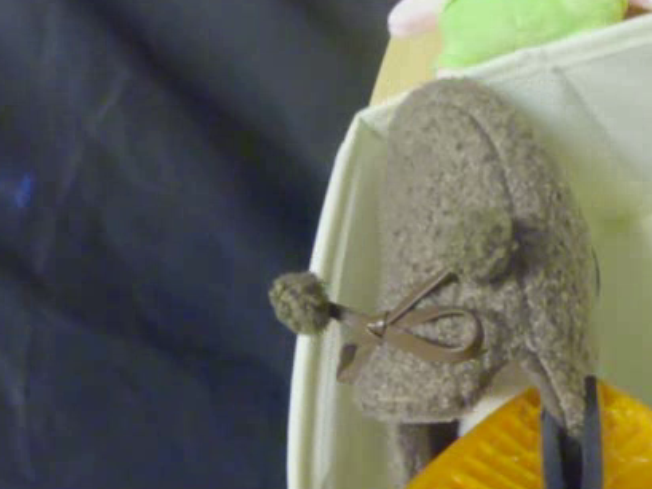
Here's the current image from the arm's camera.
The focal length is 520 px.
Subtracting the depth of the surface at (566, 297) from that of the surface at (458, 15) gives 8.1 inches.
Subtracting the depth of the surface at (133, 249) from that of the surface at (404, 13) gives -9.8 inches.
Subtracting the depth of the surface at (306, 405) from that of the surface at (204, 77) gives 19.0 inches.
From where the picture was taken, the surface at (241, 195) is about 29.1 inches away.
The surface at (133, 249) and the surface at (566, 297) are 24.0 inches apart.
